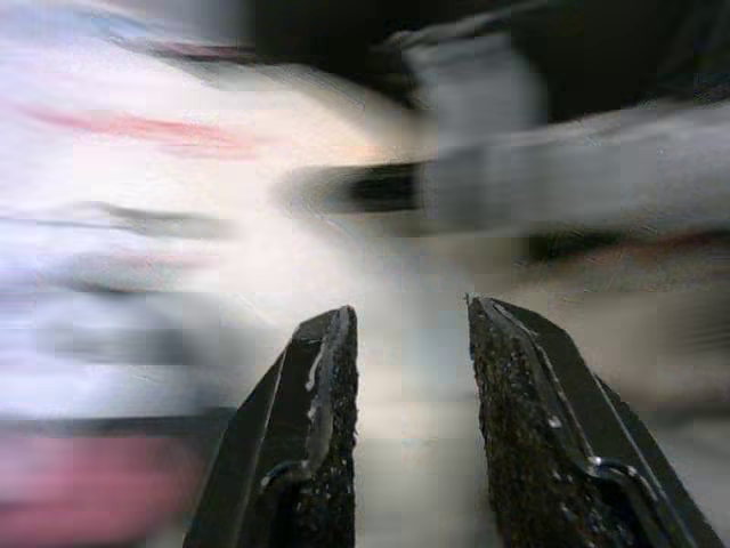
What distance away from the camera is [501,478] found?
0.281 ft

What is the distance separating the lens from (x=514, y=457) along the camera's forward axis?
78 millimetres

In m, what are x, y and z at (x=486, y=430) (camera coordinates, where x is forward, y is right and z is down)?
(0.101, 0.026, 0.034)

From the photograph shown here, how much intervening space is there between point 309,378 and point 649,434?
0.05 meters

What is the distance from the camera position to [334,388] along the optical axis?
7.8 cm

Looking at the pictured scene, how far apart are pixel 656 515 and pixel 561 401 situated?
0.02 m

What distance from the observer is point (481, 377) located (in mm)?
105

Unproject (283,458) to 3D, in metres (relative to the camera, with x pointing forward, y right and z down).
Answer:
(0.063, -0.012, 0.025)

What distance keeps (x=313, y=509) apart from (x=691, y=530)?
0.154 feet

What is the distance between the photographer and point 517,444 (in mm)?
76

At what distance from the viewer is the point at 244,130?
1.132 ft

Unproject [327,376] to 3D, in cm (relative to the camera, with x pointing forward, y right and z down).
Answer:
(7.6, -0.7, 1.7)

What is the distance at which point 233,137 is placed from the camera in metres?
0.33

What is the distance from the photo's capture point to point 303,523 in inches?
2.48

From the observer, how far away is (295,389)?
0.239 feet

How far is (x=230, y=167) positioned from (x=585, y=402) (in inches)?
10.94

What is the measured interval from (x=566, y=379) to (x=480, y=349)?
0.108 ft
